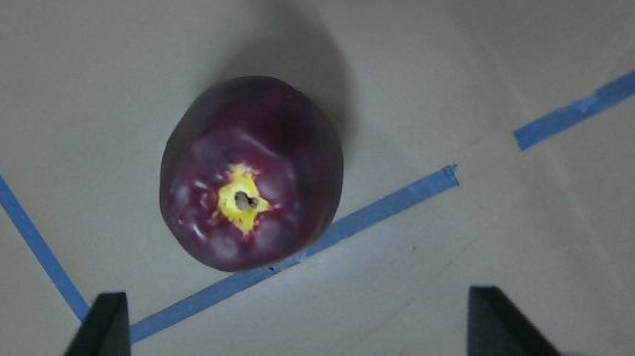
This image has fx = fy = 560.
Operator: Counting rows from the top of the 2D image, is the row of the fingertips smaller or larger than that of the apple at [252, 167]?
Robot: Larger.
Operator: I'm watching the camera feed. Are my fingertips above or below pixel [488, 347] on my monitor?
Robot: Above.
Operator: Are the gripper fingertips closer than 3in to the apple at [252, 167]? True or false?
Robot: True.
